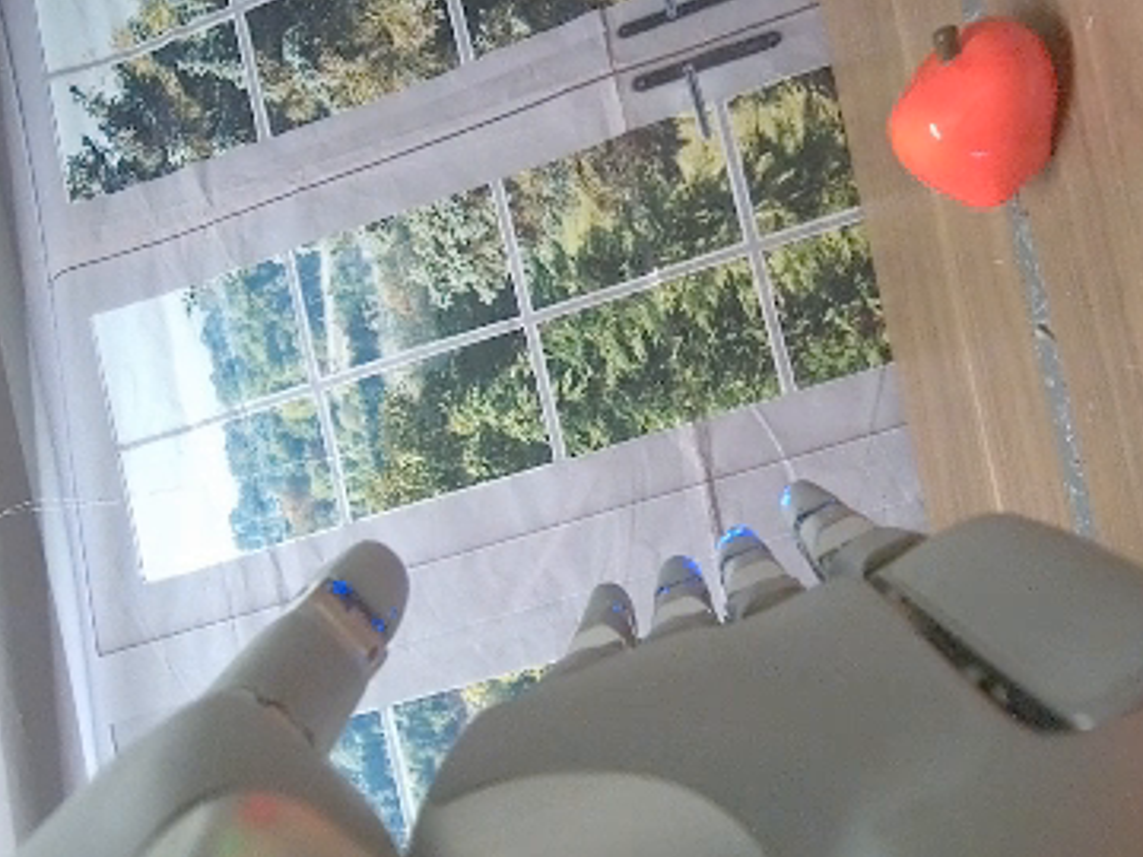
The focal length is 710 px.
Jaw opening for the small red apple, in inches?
2 inches.
